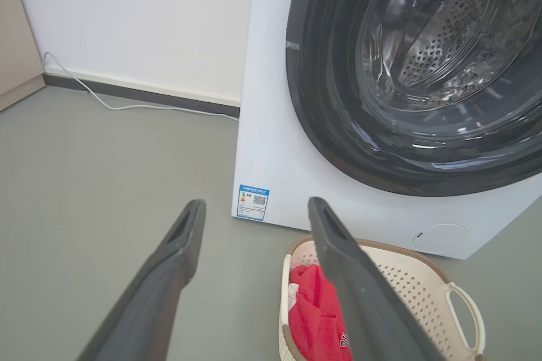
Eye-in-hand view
**Question:** closer one? the label at (253, 195) / the white loop handle at (459, 290)
**Answer:** white loop handle

**Question:** closer one? the garment at (316, 319) / the basket at (424, 286)
**Answer:** garment

**Question:** How much is the distance from the white front-loading washer at (419, 118) to the basket at (424, 286) in m?
**Answer:** 0.305

